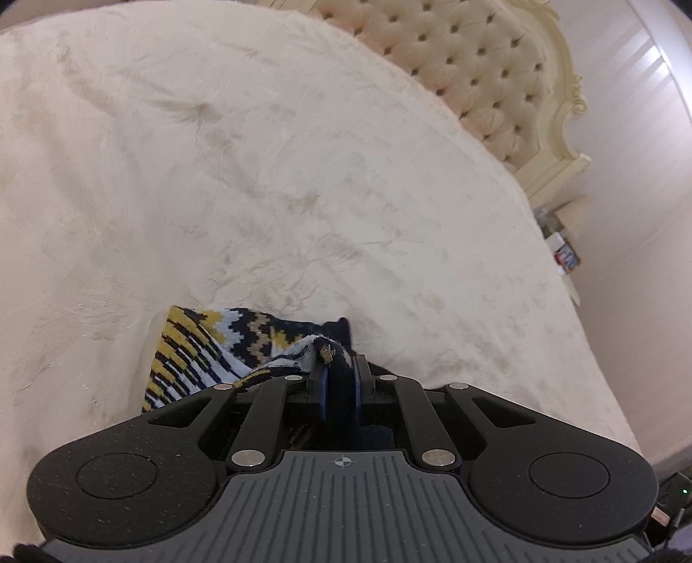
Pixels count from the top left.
What depth does the camera see the surface at <461, 436> at?
(A) 7.7cm
(B) 11.7cm
(C) 17.6cm
(D) 5.1cm
(A)

the camera and the surface at <383, 221> less than 100cm apart?
(A) Yes
(B) No
(A)

Is the surface at <219, 191> nearer to the point the photo was taken from than the surface at <525, 148>?
(A) No
(B) Yes
(B)

Need to know how much deeper the surface at <533, 177> is than the surface at <243, 131>.
(A) 97.5cm
(B) 45.7cm
(C) 443.5cm
(D) 208.0cm
(A)

How long would a straight line from the surface at <219, 191> to the surface at <533, 177> be?
(A) 72.2cm
(B) 157.3cm
(C) 33.2cm
(D) 342.3cm
(B)

In this picture, how far from the camera is the surface at <273, 433>?
(A) 7.1cm
(B) 3.3cm
(A)

